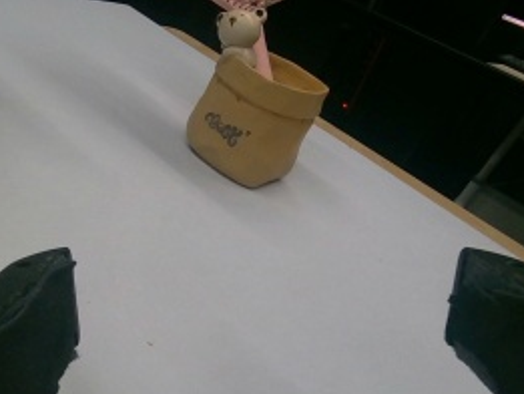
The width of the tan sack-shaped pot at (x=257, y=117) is seventy-eight millimetres.
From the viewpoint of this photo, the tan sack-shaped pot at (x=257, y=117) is two hundred eighty-six millimetres away.
